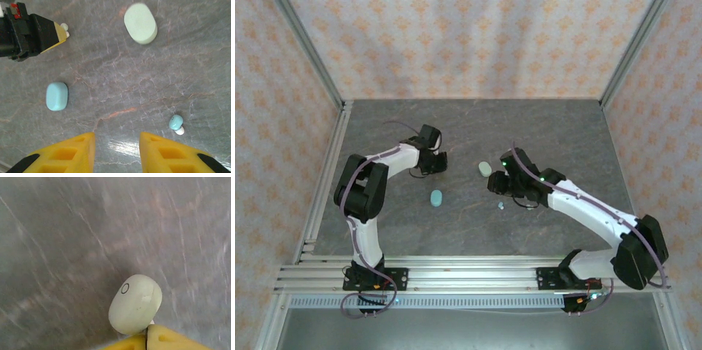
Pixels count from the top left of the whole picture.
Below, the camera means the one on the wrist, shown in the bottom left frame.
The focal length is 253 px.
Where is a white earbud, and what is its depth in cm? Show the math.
Pixel: (135, 304)
Edges: (121, 332), (149, 277)
Apparent size = sqrt((149 - 121)^2 + (332 - 277)^2) = 62 px
Actual size: about 2.1 cm
Depth = focal length * actual size / apparent size = 253 * 2.1 / 62 = 8.6 cm
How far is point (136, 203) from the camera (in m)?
0.097
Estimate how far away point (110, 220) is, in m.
0.095
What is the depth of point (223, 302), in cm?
11.6
